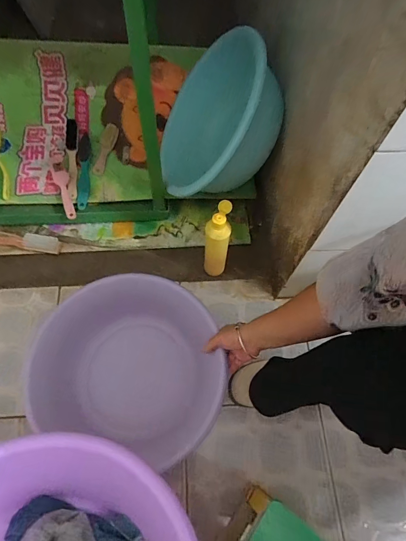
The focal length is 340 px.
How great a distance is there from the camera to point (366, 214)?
1.774 ft

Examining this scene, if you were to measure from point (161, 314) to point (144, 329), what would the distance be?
54mm

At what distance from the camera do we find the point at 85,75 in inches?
36.87

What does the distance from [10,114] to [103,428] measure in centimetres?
85.4

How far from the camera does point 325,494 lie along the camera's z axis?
67.8 cm

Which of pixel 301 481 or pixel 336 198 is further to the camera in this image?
pixel 301 481

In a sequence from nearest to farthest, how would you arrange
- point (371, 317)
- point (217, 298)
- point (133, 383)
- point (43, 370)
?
point (371, 317) < point (43, 370) < point (133, 383) < point (217, 298)

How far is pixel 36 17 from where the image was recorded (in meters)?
1.231

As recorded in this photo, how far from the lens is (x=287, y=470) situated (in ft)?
2.273

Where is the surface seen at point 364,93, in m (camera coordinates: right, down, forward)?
(0.203, -0.223, 0.427)

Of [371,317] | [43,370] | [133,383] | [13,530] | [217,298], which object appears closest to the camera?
[371,317]

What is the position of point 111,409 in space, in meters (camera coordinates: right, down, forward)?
(-0.193, 0.291, 0.714)

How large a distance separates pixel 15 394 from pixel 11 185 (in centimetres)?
50.7

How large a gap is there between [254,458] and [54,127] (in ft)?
3.182

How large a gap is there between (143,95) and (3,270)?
0.543 metres

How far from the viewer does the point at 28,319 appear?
2.584 feet

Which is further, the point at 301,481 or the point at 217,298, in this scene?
the point at 217,298

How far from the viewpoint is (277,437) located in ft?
2.343

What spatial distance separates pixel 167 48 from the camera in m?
0.933

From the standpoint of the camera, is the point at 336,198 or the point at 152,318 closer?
the point at 336,198

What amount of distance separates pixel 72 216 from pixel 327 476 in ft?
2.668

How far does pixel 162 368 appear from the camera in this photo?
2.455 feet

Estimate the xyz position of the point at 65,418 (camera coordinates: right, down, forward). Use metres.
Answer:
(-0.274, 0.295, 0.675)
